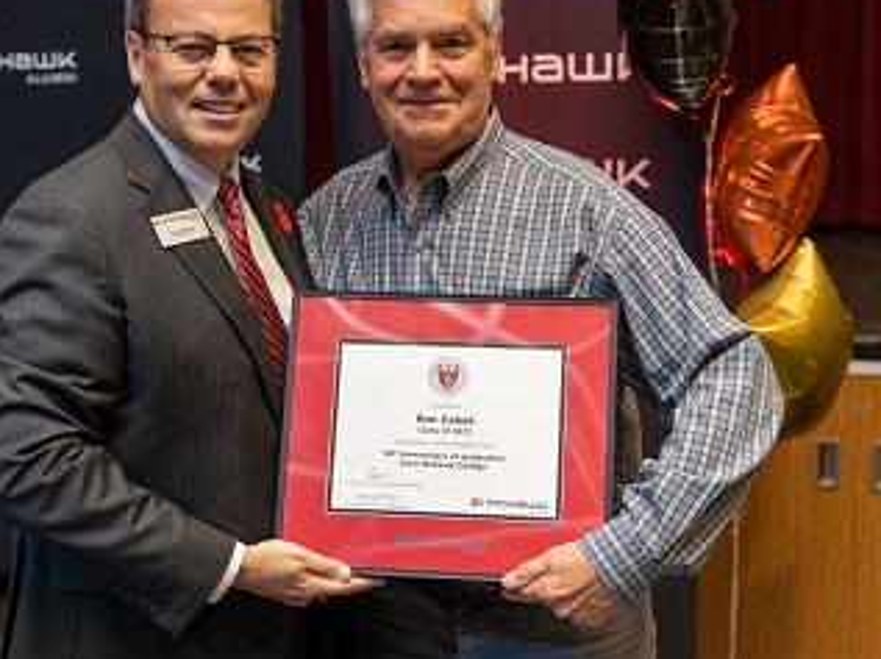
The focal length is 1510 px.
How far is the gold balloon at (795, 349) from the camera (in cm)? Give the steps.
Edges: (809, 238), (781, 439)
Actual size ≈ 33.1 cm
Apparent size = √((809 - 781)² + (439 - 238)²) = 203 px
Distance = focal length · actual size / apparent size = 1510 · 33.1 / 203 = 246.2 cm
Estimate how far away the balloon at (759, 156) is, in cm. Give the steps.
Edges: (767, 79), (766, 274)
Actual size ≈ 32.8 cm
Apparent size = √((767 - 766)² + (274 - 79)²) = 195 px
Distance = focal length · actual size / apparent size = 1510 · 32.8 / 195 = 254.0 cm
